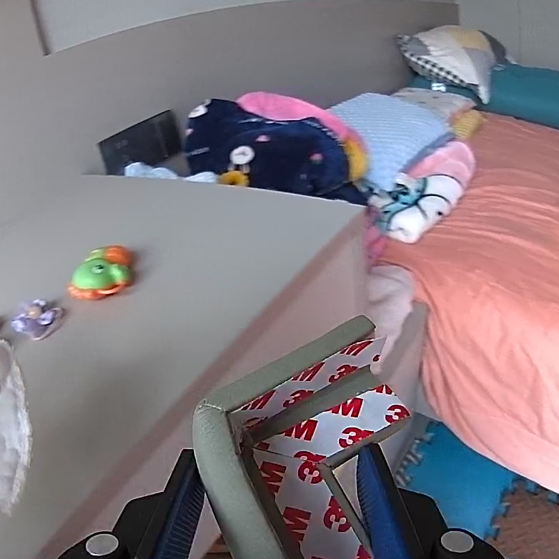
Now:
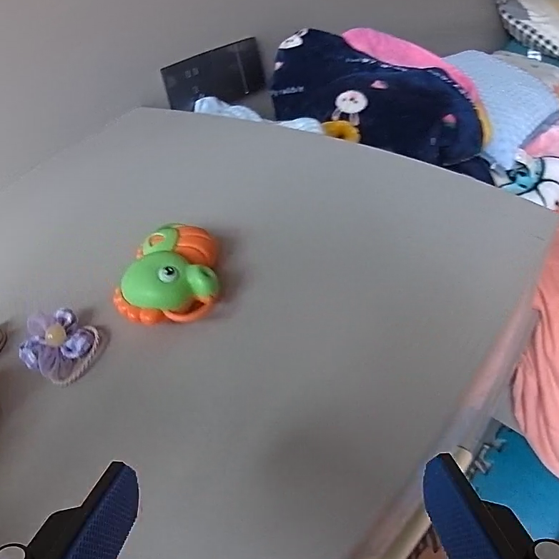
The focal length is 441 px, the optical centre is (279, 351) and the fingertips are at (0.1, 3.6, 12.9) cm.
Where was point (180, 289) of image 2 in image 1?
[105, 276]
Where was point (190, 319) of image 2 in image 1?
[112, 292]
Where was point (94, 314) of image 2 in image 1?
[57, 303]
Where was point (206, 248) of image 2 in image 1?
[123, 256]
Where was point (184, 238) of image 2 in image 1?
[110, 251]
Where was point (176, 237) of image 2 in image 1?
[105, 251]
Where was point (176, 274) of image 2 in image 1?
[103, 268]
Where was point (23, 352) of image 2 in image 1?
[15, 322]
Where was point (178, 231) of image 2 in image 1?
[106, 248]
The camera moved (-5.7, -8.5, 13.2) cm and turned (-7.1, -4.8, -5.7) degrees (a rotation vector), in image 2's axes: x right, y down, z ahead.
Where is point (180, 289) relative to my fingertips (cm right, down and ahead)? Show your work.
Match in image 1: (105, 276)
Lens distortion: too large to triangulate
Depth ≈ 19.8 cm
Right of the camera ≈ -4.6 cm
Down from the camera ≈ -2.9 cm
Offset = (right, down, depth) − fingertips = (-4.6, -2.9, 19.8) − (0.1, 3.6, 12.9) = (-4.7, -6.5, 6.9) cm
Would the fingertips close on that exact spot? no
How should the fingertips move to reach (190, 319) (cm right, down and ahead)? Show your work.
Match in image 1: (112, 292)
Lens distortion: too large to triangulate
Depth ≈ 19.8 cm
Right of the camera = (x − centre x) × depth / focal length = (190 − 279) × 19.8 / 441 = -4.0 cm
Down from the camera = (y − centre y) × depth / focal length = (319 − 351) × 19.8 / 441 = -1.4 cm
Offset = (right, down, depth) − fingertips = (-4.0, -1.4, 19.8) − (0.1, 3.6, 12.9) = (-4.1, -5.0, 6.9) cm
Would the fingertips close on that exact spot? no
